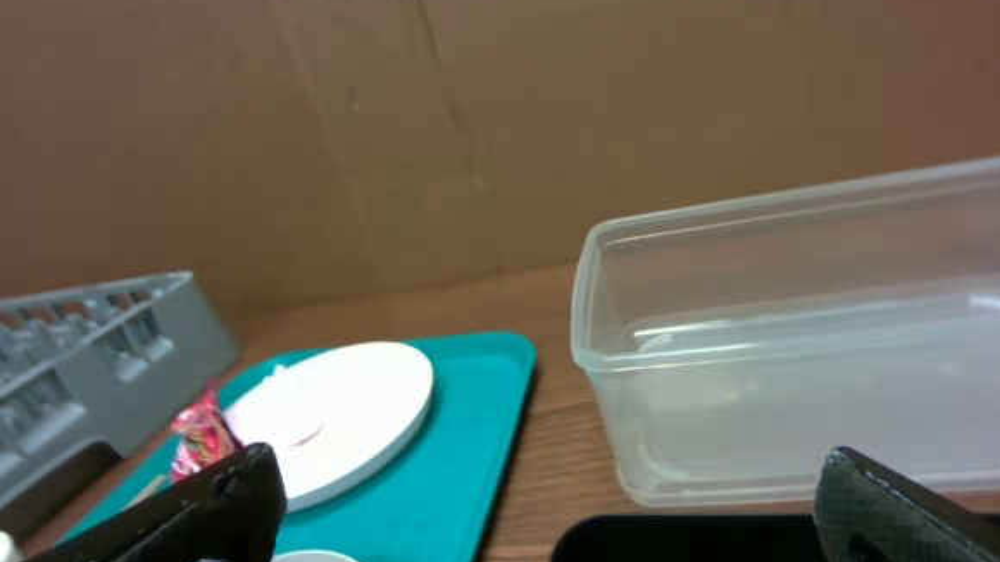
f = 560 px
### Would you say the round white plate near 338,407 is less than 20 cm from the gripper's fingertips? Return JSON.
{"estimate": false}

